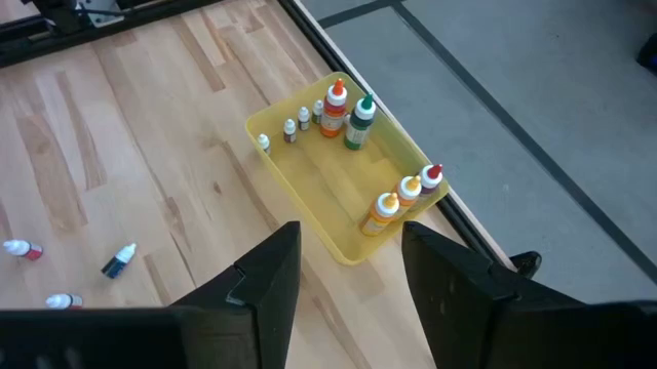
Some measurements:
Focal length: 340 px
(1) If you read the image row by row starting at the bottom edge, which of the bottle at (384,209) or the white cap at (291,127) comes up first?
1) the bottle
2) the white cap
Solution: 1
(2) Scanning the photo bottom row first and moving up, which gets encountered later, the white cap at (291,127) or the bottle at (384,209)?
1) the bottle
2) the white cap
Solution: 2
